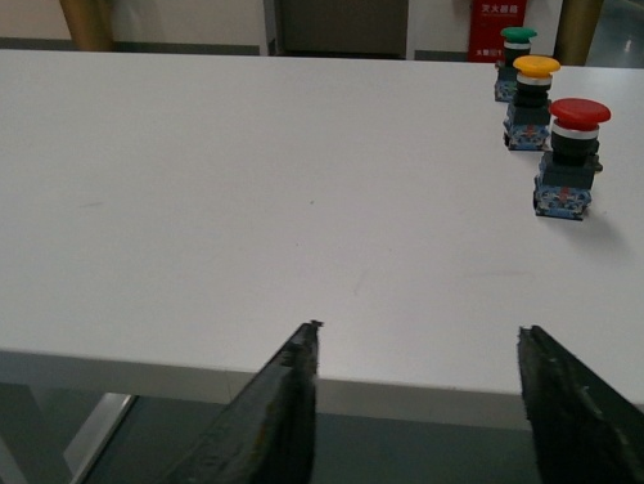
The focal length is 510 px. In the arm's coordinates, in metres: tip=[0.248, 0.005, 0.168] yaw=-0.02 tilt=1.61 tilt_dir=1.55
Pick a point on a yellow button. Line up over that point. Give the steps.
Yellow button: pixel (532, 103)
Going straight down, the gripper lands: below the picture
Offset right in the picture ~ 0.135 m
Offset up in the picture ~ 0.369 m
Picture right, in the arm's axes = (cos(yaw), sin(yaw)) = (cos(-0.02), sin(-0.02)) = (1.000, -0.020)
Picture up, in the arm's axes = (-sin(yaw), cos(yaw)) = (0.020, 1.000)
Move = offset right * picture right + offset up * picture up = 0.135 * (1.000, -0.020) + 0.369 * (0.020, 1.000) = (0.142, 0.366) m
Target = tip + move = (0.248, 0.005) + (0.142, 0.366) = (0.390, 0.371) m
Length of the move = sqrt(0.142**2 + 0.366**2) = 0.393 m
Lined up to begin with (within 0.02 m)? 0.393 >= 0.02, so no
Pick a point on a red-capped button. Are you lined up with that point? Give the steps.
Red-capped button: pixel (570, 157)
Going straight down, the gripper lands: below the picture
Offset right in the picture ~ 0.125 m
Offset up in the picture ~ 0.244 m
Picture right, in the arm's axes = (cos(yaw), sin(yaw)) = (cos(-0.02), sin(-0.02)) = (1.000, -0.020)
Picture up, in the arm's axes = (-sin(yaw), cos(yaw)) = (0.020, 1.000)
Move = offset right * picture right + offset up * picture up = 0.125 * (1.000, -0.020) + 0.244 * (0.020, 1.000) = (0.130, 0.241) m
Target = tip + move = (0.248, 0.005) + (0.130, 0.241) = (0.378, 0.246) m
Length of the move = sqrt(0.130**2 + 0.241**2) = 0.274 m
Lined up (within 0.02 m)? 0.274 >= 0.02, so no
